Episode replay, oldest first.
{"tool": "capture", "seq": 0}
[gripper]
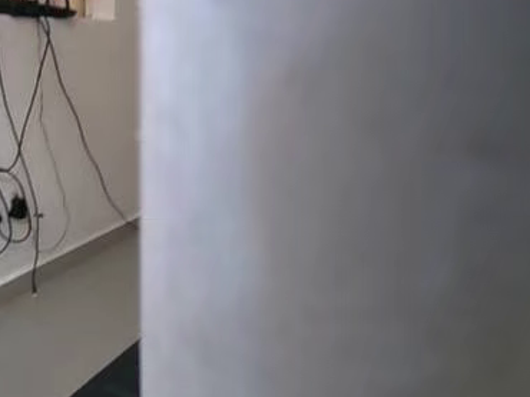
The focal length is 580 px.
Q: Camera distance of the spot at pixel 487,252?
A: 4 centimeters
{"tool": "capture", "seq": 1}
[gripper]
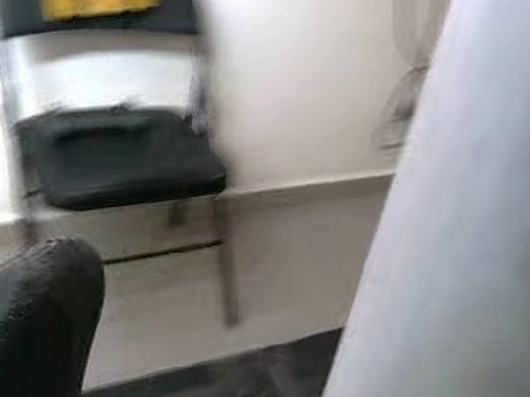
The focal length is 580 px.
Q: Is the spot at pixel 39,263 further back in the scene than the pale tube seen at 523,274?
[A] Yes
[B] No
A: [A] Yes
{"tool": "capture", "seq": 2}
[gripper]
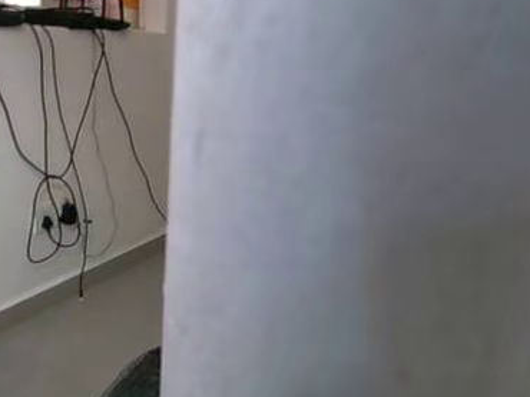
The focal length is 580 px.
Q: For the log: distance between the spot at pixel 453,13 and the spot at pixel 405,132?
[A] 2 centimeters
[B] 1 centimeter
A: [B] 1 centimeter
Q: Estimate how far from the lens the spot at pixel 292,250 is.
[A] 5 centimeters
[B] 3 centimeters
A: [A] 5 centimeters
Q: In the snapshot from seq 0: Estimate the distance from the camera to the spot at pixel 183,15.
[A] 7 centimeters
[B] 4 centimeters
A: [B] 4 centimeters
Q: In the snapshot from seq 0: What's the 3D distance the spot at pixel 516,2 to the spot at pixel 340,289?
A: 2 centimeters
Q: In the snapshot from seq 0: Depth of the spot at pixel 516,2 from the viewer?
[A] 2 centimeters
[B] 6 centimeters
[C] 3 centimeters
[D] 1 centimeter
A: [C] 3 centimeters
